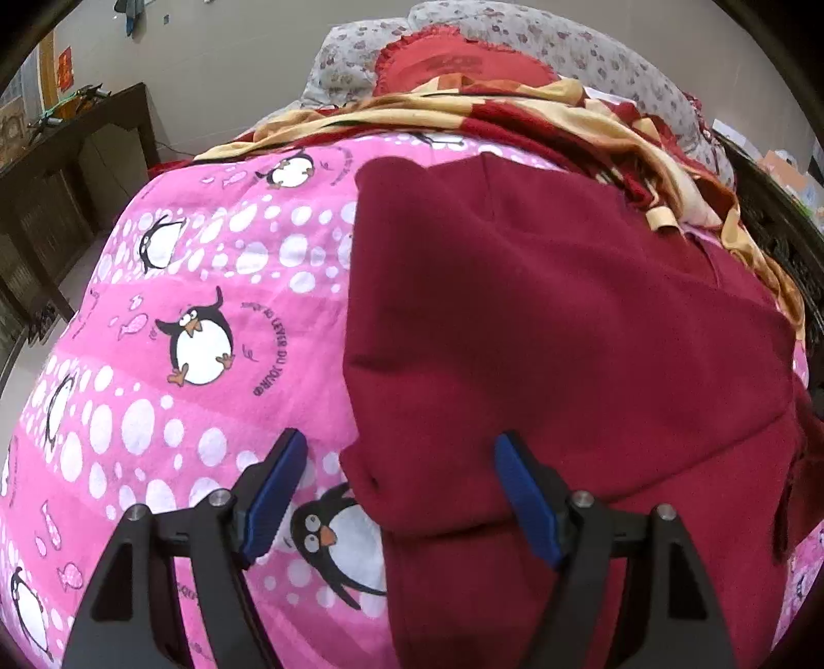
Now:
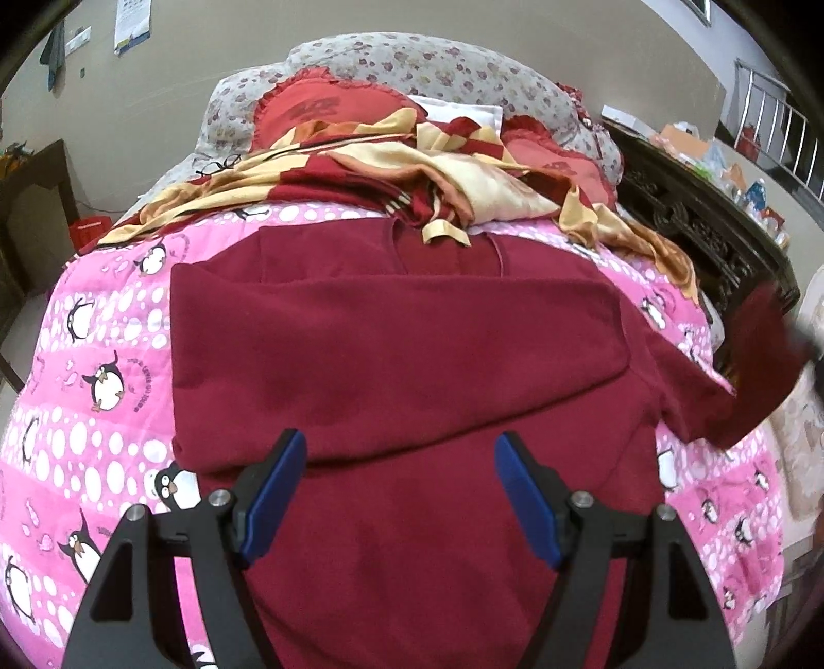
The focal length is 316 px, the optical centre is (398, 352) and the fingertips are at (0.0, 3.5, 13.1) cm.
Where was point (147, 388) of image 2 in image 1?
[279, 356]
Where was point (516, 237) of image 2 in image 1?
[716, 247]
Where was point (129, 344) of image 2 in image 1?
[245, 279]
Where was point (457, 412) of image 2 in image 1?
[701, 441]
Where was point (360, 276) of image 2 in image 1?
[621, 251]
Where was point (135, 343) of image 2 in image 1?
[257, 279]
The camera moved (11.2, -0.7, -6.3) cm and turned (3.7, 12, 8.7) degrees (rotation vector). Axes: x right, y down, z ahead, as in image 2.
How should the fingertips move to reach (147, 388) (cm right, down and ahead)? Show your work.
Same point in image 1: (279, 356)
Lens distortion: too large to triangulate
Depth ≈ 18.3 cm
Right of the camera ≈ -19.0 cm
Down from the camera ≈ 2.8 cm
From the fingertips = (right, down, depth) − fingertips = (-19.0, 2.8, 18.3) − (0.0, 3.5, 13.1) = (-19.0, -0.7, 5.2) cm
If I closed now, would that point be between the fingertips? no
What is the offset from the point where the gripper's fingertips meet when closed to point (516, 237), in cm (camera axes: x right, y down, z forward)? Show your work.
Same point in image 1: (716, 247)
Lens distortion: too large to triangulate
Depth ≈ 28.0 cm
Right of the camera ≈ 11.6 cm
Down from the camera ≈ -11.2 cm
From the fingertips = (right, down, depth) − fingertips = (11.6, -11.2, 28.0) − (0.0, 3.5, 13.1) = (11.6, -14.7, 14.9) cm
If I closed now, would that point be between the fingertips? no
